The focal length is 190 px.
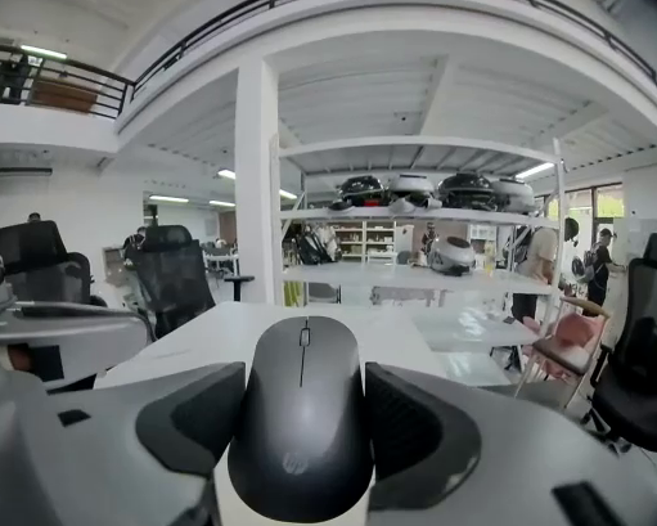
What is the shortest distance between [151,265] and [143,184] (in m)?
3.71

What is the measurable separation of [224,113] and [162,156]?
5.054 ft

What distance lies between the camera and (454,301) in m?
2.05

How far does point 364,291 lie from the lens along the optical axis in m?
3.14

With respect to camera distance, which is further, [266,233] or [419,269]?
[419,269]

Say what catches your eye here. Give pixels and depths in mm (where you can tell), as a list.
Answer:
- shelves (381, 241): 5313 mm
- mouse (302, 432)

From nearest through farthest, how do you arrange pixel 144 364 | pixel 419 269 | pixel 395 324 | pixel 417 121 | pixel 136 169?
pixel 144 364
pixel 395 324
pixel 419 269
pixel 417 121
pixel 136 169

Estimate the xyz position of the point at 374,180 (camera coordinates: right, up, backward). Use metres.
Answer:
(0.305, 0.528, -1.209)

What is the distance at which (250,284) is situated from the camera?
1.25 metres

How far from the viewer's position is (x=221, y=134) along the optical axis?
226.6cm

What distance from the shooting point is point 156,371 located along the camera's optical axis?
0.900 ft

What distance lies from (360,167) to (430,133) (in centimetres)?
187.9

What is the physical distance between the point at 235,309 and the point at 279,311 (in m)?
0.16

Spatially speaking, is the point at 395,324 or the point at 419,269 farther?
the point at 419,269

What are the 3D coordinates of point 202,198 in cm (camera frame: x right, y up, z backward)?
(-318.1, 169.2, -425.0)

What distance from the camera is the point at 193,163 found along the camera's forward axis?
2.87m

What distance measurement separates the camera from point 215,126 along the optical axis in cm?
204.6

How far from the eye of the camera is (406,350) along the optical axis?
42.3cm
